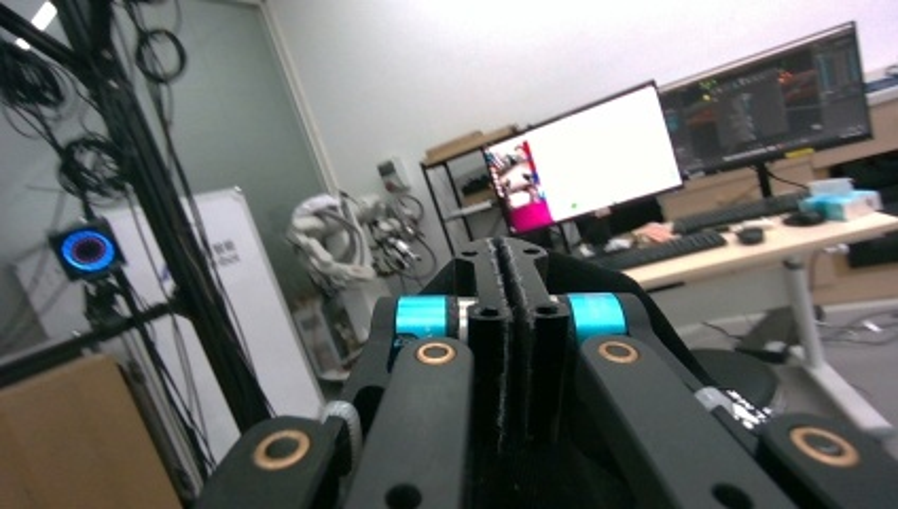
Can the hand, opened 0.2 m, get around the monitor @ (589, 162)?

No

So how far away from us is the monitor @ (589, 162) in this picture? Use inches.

Approx. 62.8 in

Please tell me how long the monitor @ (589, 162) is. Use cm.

Approx. 59.9 cm

